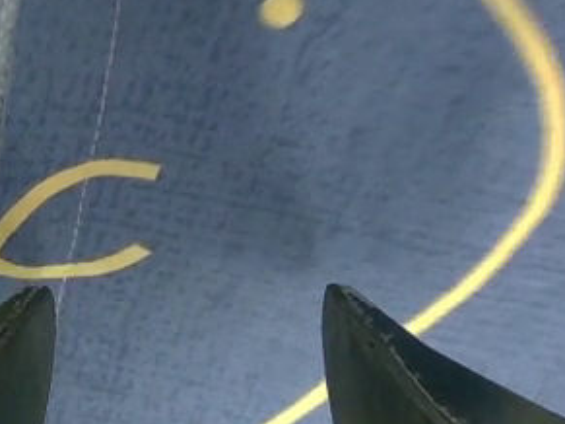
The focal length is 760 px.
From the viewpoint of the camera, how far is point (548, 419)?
0.088m

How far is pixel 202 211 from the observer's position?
0.149 meters

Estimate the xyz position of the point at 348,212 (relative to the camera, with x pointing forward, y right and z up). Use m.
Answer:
(0.153, 0.013, 0.000)

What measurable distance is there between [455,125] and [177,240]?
0.188ft

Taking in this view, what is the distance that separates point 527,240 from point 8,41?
109 millimetres

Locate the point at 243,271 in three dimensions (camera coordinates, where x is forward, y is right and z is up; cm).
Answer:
(15.7, -0.8, -1.2)

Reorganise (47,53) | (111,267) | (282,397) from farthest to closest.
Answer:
(282,397) → (111,267) → (47,53)

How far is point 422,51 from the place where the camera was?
0.451 feet

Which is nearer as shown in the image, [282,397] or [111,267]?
[111,267]

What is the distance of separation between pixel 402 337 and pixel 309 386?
0.065m

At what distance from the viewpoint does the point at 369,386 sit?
0.367 feet

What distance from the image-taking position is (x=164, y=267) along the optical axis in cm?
15.5

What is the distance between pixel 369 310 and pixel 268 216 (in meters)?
0.032

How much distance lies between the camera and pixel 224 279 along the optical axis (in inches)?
6.22

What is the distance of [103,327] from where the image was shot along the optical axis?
0.527 ft

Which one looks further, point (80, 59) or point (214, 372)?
point (214, 372)

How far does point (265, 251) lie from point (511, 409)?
74 millimetres

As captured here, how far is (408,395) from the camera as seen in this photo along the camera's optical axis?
9.4 centimetres

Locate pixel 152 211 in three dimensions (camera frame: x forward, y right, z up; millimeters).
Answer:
(148, -26, 0)

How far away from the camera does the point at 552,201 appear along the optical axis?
15.7cm

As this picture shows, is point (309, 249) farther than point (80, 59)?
Yes

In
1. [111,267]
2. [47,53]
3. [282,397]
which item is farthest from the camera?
[282,397]
